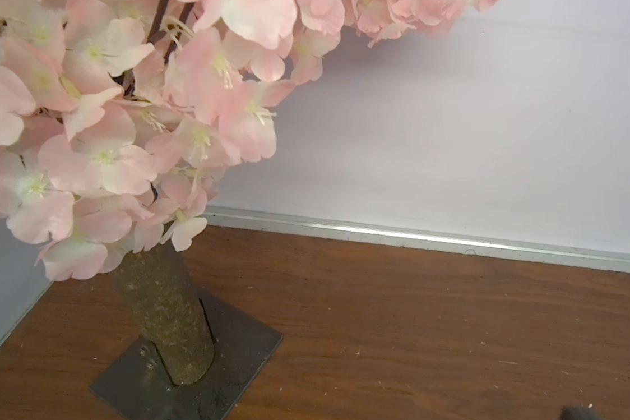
Measured along the approach axis, the fingertips are short of the dark square metal base plate at x=134, y=385 by 7.6 inches.
The lateral shift required before the jaws line up with the dark square metal base plate at x=134, y=385 is 9.2 inches left.
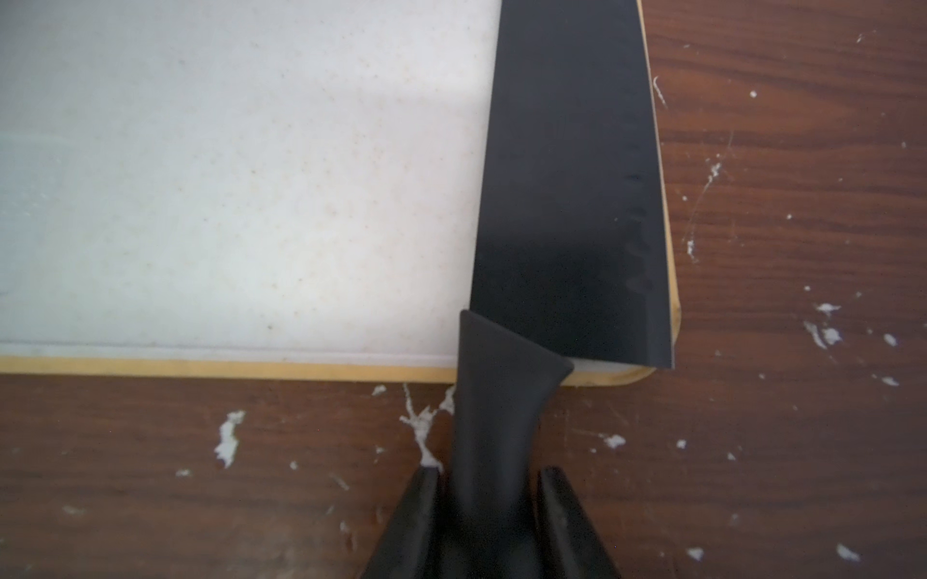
Measured along the approach axis, the fingertips are short of the cutting board at x=243, y=151 by 2.6 inches.
The lateral shift required before the jaws line up with the cutting board at x=243, y=151 is 3.4 inches left.
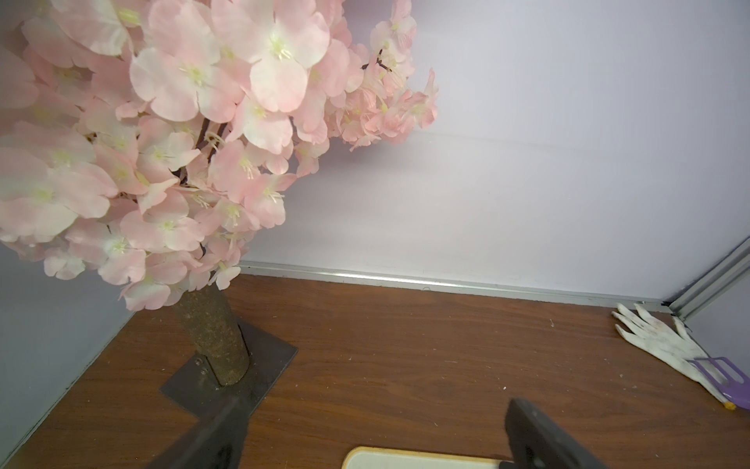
Measured along the approach axis, the fingertips are short of the dark square metal base plate at x=191, y=388 by 7.4 inches.
The lateral shift required before the jaws line up with the dark square metal base plate at x=191, y=388 is 10.3 inches left.
